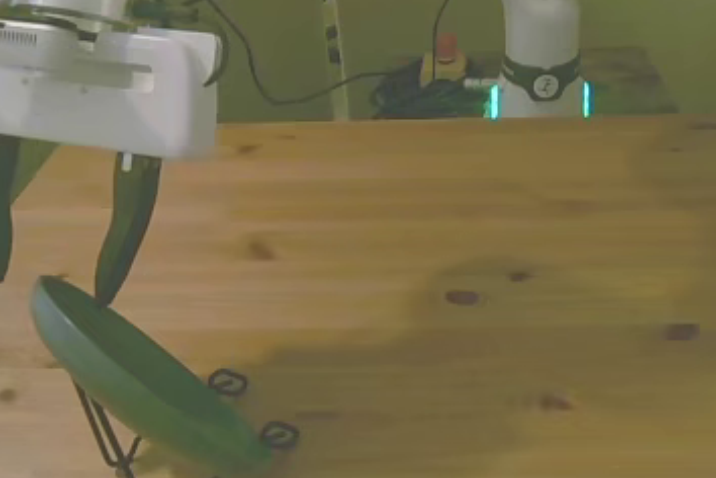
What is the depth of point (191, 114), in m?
0.47
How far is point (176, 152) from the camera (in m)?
0.47
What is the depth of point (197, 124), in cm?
47.8
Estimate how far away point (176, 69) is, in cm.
47.0
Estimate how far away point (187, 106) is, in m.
0.47
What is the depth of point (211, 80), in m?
0.49
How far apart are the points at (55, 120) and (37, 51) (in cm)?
4.8
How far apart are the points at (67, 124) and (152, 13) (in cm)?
8.7
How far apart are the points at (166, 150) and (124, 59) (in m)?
0.06
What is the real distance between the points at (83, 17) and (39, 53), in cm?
4.7
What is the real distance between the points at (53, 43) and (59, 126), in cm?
5.3
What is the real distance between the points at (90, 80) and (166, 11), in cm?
6.4
